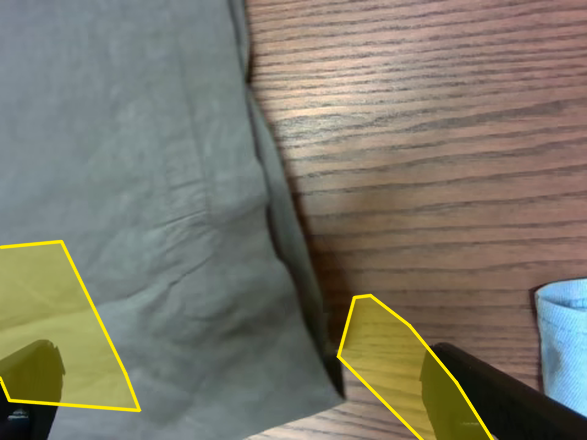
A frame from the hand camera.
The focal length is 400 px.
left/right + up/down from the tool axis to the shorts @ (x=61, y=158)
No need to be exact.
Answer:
Left by 10 cm / up by 1 cm.
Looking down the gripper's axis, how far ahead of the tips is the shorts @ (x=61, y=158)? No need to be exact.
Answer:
Around 15 cm.
